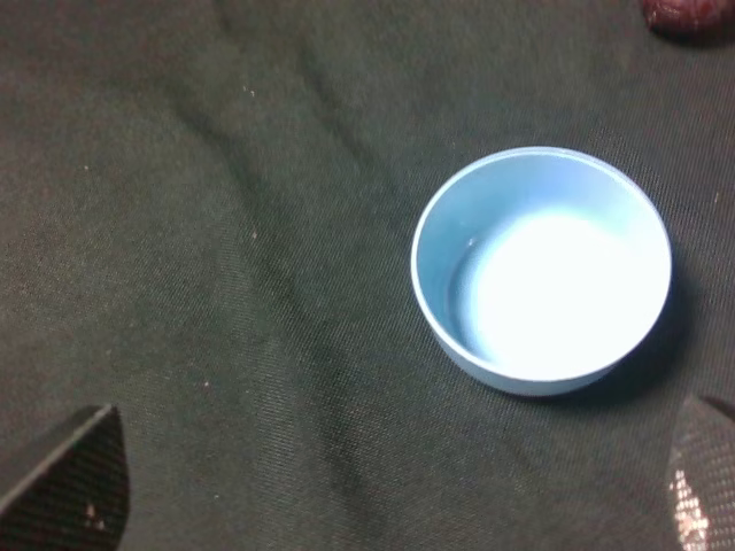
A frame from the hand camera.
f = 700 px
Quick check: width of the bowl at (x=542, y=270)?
11.4 cm
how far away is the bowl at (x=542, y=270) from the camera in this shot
36.7 cm
